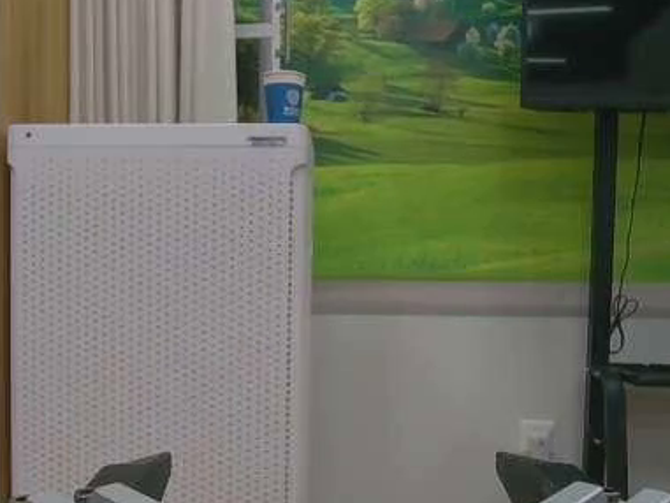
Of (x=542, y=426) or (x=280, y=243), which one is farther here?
(x=542, y=426)

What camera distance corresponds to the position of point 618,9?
4.897ft

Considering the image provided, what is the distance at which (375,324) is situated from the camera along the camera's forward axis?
5.664 feet

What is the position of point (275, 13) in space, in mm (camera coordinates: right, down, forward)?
(-149, -586, 1754)

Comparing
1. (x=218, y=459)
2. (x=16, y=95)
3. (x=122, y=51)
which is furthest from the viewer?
(x=122, y=51)

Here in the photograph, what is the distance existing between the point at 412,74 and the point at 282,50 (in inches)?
12.84

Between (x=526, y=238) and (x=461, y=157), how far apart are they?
0.25m

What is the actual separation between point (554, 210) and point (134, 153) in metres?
1.01

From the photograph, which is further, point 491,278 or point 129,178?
point 491,278

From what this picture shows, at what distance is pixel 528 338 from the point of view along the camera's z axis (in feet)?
5.64

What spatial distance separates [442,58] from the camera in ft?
5.71

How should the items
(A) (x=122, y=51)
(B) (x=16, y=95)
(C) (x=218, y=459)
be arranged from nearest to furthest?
(C) (x=218, y=459) → (B) (x=16, y=95) → (A) (x=122, y=51)

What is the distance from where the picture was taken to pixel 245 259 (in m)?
1.25

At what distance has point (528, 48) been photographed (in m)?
1.48

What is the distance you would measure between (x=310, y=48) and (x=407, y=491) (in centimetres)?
113.2

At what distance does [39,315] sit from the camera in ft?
4.11

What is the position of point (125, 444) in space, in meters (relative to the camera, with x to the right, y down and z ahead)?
(-0.387, 0.357, 1.241)

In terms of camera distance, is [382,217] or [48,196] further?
[382,217]

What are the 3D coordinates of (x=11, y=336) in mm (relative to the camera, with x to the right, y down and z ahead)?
(-604, 159, 1253)

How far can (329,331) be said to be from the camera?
1.73 m

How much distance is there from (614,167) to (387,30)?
627 millimetres

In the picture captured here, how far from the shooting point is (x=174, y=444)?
123.8 centimetres

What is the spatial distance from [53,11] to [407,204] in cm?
91.7
